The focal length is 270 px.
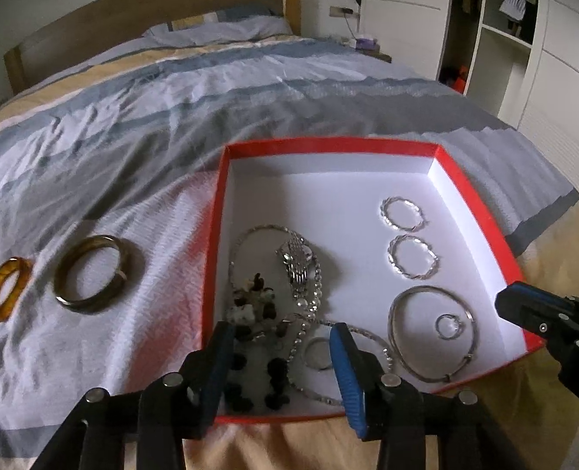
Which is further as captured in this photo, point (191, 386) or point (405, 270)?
point (405, 270)

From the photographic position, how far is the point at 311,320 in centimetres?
15.7

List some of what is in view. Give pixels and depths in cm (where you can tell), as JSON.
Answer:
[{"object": "red-rimmed white box", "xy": [476, 207], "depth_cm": 18.3}, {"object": "silver watch", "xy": [297, 262], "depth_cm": 18.4}, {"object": "dark bangle", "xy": [95, 273]}, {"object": "small figurine", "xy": [248, 309], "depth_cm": 15.7}, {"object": "striped duvet", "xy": [188, 107], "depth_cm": 38.5}, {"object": "silver bangle", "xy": [432, 334]}]

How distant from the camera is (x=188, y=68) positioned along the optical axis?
651 mm

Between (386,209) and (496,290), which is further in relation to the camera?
(386,209)

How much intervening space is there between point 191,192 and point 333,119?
0.21 meters

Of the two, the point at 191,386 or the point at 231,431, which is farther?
the point at 231,431

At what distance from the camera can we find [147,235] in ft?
0.66

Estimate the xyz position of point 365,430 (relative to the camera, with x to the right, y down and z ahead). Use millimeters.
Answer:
(22, 55, 59)

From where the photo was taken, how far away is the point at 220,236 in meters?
0.17

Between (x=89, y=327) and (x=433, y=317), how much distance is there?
238mm

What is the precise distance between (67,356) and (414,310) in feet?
0.79

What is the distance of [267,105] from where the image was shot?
0.37 m

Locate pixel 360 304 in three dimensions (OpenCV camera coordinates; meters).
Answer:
(0.046, 0.044, 0.165)

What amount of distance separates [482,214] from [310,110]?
0.27m

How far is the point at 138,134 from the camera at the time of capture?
1.081ft

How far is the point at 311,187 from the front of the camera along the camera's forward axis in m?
0.23

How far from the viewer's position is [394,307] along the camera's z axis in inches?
6.38
